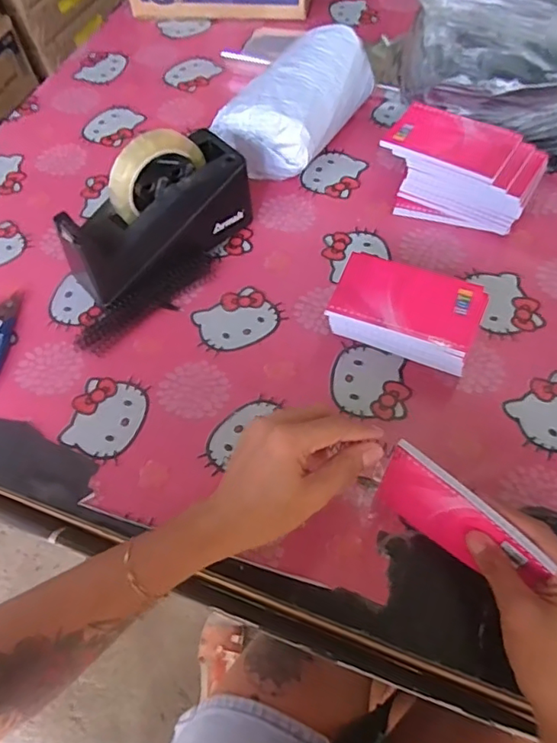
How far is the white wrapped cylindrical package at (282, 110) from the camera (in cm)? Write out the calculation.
Endpoints: (241, 154), (361, 41)
Real size: about 20.0 cm
Size in the image = sqrt((361 - 241)^2 + (154 - 41)^2) = 165 px
Focal length: about 550 px
Depth = focal length * real size / size in the image = 550 * 20.0 / 165 = 66.7 cm
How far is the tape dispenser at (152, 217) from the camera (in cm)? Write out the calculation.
Endpoints: (64, 251), (243, 156)
Real size: about 20.8 cm
Size in the image = sqrt((243 - 64)^2 + (251 - 156)^2) = 203 px
Depth = focal length * real size / size in the image = 550 * 20.8 / 203 = 56.4 cm
